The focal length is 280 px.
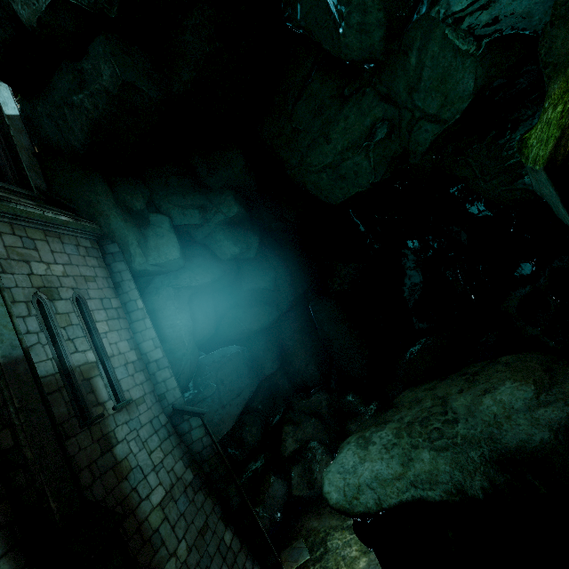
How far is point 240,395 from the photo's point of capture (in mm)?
14039

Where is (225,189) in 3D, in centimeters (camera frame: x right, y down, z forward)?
(-221, -354, 1064)

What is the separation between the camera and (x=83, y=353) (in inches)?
266

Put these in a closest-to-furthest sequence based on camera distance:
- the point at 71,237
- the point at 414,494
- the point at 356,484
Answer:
1. the point at 414,494
2. the point at 356,484
3. the point at 71,237

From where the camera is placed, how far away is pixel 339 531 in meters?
11.6

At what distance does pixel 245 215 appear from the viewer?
1130cm

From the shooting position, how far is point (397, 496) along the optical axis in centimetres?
552

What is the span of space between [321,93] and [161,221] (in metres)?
6.35

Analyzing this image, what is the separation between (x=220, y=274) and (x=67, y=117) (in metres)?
6.93

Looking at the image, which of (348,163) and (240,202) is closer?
(348,163)

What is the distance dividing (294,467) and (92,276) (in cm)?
1294

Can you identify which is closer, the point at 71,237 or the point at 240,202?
the point at 71,237

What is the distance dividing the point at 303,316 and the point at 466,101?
12.8m

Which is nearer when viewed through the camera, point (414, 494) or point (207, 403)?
point (414, 494)

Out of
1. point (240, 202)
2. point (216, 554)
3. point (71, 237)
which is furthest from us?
point (240, 202)

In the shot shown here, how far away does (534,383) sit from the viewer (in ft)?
18.7

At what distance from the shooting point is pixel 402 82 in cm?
579

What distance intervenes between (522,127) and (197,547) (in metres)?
11.7

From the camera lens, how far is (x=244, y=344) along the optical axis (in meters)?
16.3

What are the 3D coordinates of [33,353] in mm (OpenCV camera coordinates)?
(-5069, 1391, 5742)

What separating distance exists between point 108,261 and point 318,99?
25.6 ft

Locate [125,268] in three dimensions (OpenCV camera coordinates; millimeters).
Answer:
(-5033, -493, 9023)

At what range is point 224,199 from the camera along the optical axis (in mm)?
10664
